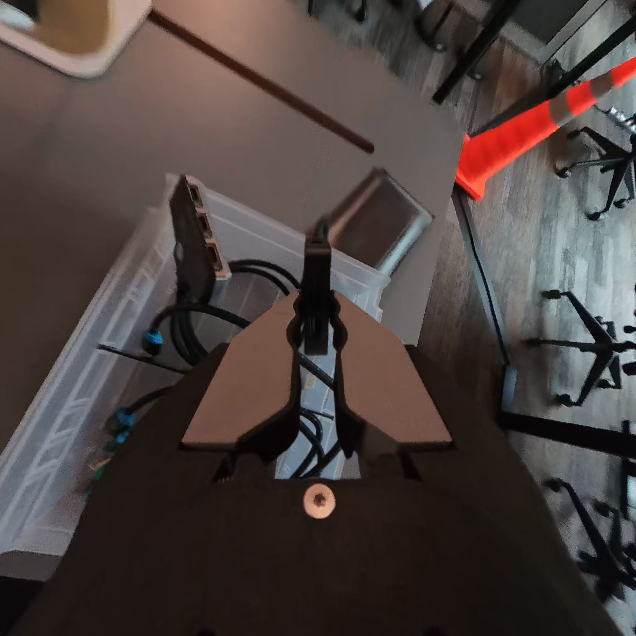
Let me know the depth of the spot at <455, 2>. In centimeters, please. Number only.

46.0

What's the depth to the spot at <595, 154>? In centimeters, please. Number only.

204.8

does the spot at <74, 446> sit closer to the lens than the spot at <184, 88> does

yes

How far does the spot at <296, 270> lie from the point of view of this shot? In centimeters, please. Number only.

31.0

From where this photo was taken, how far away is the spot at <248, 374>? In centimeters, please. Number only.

8.3

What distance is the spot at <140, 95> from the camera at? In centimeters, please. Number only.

31.7

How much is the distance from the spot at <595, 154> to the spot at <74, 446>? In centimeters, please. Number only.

326.0

